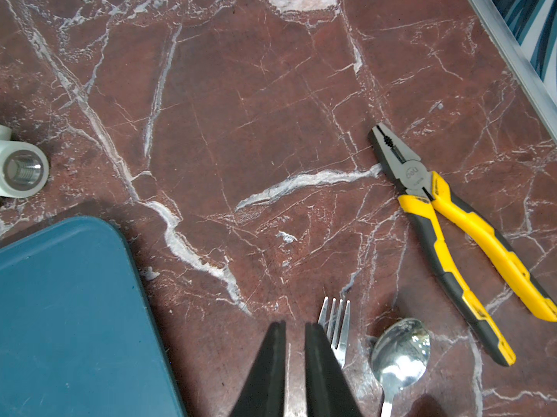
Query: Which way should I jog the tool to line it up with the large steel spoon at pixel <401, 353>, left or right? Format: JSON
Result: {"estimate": "right"}
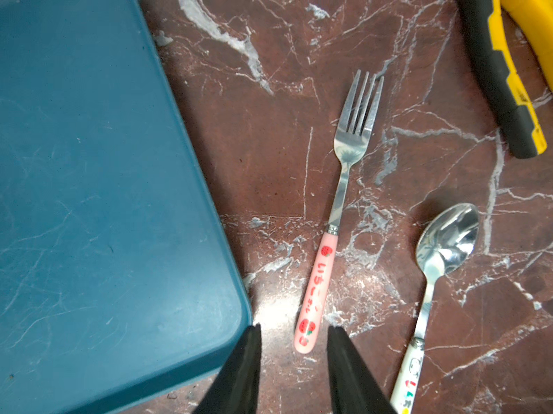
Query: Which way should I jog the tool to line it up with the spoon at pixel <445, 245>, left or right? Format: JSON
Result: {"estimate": "right"}
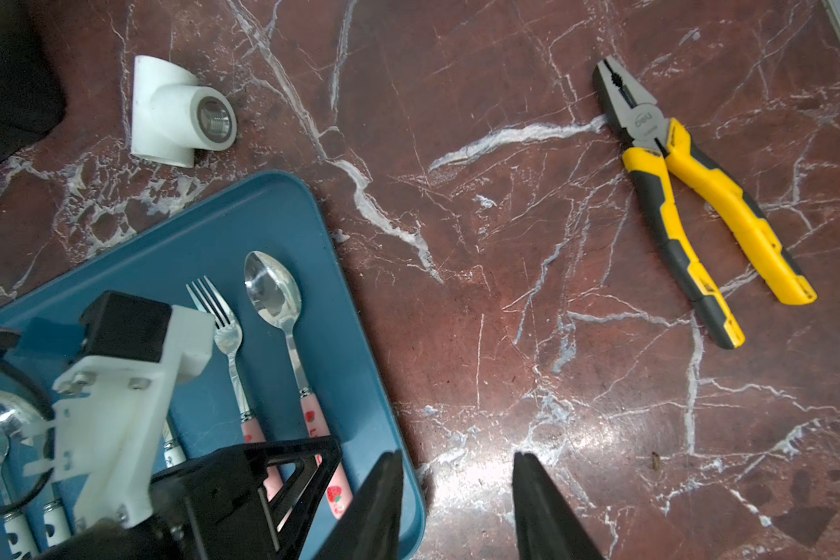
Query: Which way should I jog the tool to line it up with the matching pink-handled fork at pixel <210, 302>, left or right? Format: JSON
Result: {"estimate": "left"}
